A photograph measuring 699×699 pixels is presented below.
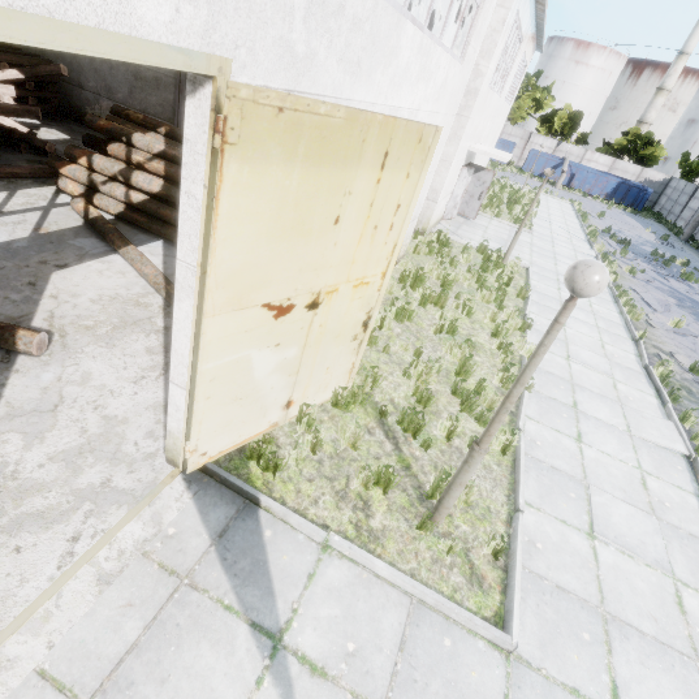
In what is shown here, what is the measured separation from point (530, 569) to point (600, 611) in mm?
798

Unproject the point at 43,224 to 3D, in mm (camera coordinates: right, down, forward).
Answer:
(-6098, -2510, 8120)

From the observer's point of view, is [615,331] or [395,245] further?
[615,331]

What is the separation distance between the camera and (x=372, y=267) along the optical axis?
5.00 metres

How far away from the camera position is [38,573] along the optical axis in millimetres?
3569

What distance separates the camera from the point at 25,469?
166 inches

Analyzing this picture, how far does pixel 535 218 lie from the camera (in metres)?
23.3

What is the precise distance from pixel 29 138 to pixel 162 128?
4.70 m

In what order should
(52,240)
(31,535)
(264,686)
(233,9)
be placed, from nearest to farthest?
(233,9) < (264,686) < (31,535) < (52,240)

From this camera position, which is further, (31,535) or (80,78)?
(80,78)

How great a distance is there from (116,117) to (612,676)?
41.3 feet

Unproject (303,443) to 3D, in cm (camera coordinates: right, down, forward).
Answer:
(-60, 122, 559)

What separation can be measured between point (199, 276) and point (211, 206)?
578 mm

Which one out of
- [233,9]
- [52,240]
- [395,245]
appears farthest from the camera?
[52,240]

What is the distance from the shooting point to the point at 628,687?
4.26 meters

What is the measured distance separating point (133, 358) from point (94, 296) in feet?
5.74

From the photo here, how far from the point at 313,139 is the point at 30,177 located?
1009cm

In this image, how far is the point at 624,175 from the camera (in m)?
44.2

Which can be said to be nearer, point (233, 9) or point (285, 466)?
point (233, 9)

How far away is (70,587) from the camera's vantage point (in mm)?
3579

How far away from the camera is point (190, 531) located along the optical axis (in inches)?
169

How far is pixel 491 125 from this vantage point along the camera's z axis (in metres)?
19.0

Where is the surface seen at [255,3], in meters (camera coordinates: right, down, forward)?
(-0.61, -2.26, 2.57)
